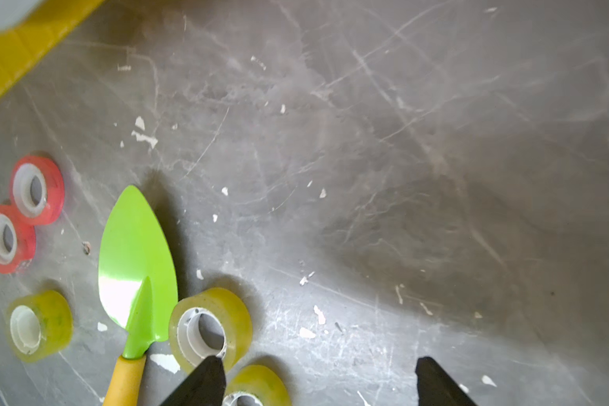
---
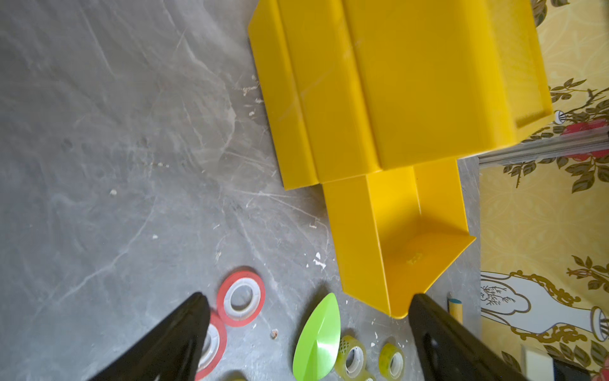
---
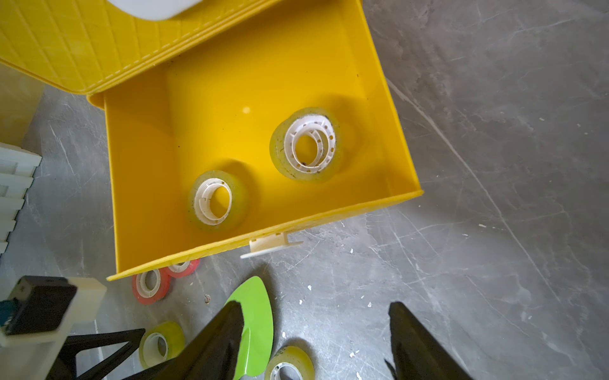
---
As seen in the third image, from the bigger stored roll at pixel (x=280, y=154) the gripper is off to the right.
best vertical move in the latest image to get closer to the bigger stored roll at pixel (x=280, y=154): up
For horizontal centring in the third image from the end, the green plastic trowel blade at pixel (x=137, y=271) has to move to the right.
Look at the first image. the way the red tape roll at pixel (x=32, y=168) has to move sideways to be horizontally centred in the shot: right.
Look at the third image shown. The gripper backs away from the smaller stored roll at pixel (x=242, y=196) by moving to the right.
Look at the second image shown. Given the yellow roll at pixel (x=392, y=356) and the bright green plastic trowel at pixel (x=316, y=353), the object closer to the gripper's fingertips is the bright green plastic trowel.
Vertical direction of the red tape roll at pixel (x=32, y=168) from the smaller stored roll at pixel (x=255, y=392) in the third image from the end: up
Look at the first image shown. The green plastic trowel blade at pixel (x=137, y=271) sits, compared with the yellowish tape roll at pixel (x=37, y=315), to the right in the photo.
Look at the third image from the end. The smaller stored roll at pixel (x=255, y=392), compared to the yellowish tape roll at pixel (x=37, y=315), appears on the right side in the image.
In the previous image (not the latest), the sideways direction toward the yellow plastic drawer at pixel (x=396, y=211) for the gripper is right.
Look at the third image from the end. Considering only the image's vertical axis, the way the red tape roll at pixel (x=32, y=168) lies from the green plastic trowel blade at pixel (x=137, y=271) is up.
